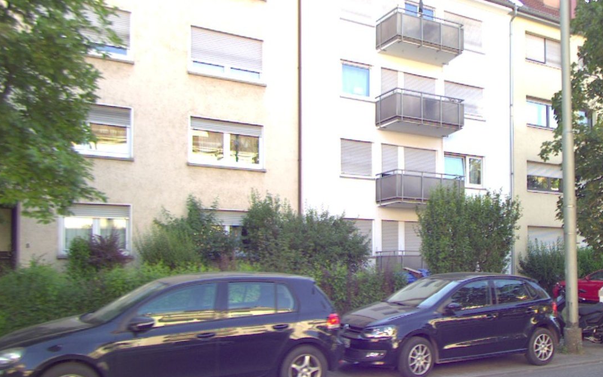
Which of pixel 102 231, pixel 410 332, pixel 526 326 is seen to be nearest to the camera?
pixel 410 332

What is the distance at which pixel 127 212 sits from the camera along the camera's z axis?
1680 cm

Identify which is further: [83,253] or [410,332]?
[83,253]

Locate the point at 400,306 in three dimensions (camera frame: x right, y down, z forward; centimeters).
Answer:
(146, 168, 793)

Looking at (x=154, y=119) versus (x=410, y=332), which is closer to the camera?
(x=410, y=332)

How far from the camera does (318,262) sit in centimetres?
1457

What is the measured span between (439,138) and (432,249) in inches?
391

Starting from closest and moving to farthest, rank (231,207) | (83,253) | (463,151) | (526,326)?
(526,326) < (83,253) < (231,207) < (463,151)

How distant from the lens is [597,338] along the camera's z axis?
33.1 ft

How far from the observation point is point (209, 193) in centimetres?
1783

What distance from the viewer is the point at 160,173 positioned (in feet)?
56.8

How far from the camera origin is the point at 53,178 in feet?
28.4

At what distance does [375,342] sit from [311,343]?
1.05 m

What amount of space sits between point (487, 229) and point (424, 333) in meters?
6.30

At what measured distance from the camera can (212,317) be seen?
639cm

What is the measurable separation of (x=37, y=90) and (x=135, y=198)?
7.86 meters

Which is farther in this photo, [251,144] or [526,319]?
[251,144]

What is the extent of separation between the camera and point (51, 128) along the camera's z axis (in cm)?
979

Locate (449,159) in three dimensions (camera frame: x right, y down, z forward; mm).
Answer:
(6092, -1186, 22328)

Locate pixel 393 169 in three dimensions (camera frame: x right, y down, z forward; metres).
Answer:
(3.52, -0.70, 20.82)

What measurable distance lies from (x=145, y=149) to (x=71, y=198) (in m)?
8.56

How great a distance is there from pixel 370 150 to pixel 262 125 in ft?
13.7

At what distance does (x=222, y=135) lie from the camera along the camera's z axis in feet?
60.3
